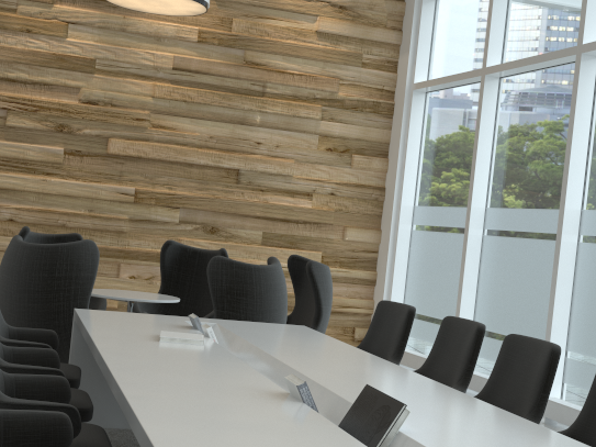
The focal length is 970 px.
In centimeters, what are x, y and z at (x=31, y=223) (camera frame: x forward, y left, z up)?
(1055, 288, 0)

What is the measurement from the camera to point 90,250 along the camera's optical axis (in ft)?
21.7

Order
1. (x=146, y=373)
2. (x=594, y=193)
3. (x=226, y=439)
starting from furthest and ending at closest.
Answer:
(x=594, y=193), (x=146, y=373), (x=226, y=439)

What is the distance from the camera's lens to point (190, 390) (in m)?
3.52

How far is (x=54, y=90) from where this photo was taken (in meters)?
10.6

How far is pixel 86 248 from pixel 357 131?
5.44 meters

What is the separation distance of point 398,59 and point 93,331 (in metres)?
7.36

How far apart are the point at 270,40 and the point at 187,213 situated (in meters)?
2.19

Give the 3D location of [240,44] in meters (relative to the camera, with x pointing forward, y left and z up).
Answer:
(11.06, 0.64, 2.02)

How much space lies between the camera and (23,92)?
10529 mm

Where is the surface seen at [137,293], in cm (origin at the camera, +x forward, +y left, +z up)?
(812, 134, -59)

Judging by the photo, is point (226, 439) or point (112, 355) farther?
point (112, 355)

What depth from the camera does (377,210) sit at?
37.8 feet

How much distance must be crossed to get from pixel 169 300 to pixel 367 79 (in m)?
4.70

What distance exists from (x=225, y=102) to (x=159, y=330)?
6006 millimetres

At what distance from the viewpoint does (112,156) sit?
10.8 metres

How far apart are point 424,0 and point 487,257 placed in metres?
3.33

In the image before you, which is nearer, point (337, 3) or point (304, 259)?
point (304, 259)

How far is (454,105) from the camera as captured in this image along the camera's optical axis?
420 inches

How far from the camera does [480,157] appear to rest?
9.83 meters

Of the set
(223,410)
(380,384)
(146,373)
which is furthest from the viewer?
(380,384)

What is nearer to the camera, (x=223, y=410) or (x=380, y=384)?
(x=223, y=410)

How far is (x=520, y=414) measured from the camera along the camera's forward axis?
4369 mm
